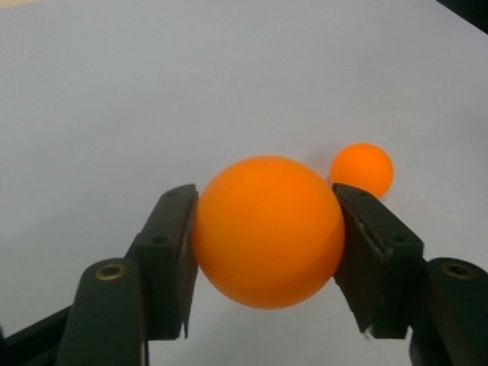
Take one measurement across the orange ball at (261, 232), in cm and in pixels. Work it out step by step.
Physical size ≈ 3.6 cm
Endpoints: (193, 232), (344, 232)
Size in pixels = 344 − 193 = 151 px
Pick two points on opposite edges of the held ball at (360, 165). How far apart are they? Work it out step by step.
Physical size ≈ 3.7 cm
Endpoints: (336, 157), (393, 177)
Size in pixels = √((393 − 336)² + (177 − 157)²) = 60 px
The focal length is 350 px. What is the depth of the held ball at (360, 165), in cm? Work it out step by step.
Depth = focal length × physical size / size in pixels = 350 × 3.7 / 60 = 21.6 cm
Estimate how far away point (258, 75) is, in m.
0.291
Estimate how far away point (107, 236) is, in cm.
19.3
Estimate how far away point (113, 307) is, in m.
0.059
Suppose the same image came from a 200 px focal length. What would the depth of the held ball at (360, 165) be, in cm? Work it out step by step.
Depth = focal length × physical size / size in pixels = 200 × 3.7 / 60 = 12.3 cm
